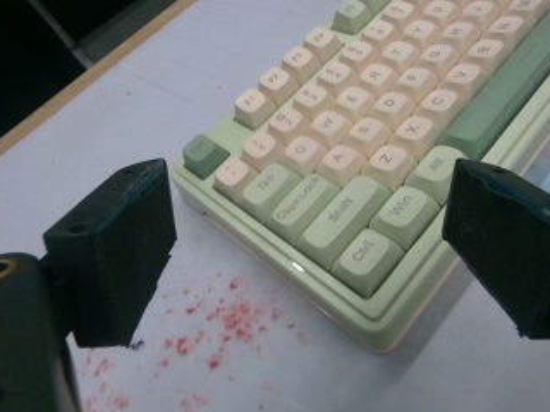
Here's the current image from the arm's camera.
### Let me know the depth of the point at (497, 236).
8cm

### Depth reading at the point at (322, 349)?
15cm

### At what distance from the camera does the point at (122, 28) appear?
153cm

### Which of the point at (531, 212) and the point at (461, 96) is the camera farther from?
The point at (461, 96)

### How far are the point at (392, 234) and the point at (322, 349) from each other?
5cm

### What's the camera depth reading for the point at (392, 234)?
14cm

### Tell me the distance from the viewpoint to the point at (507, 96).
15cm

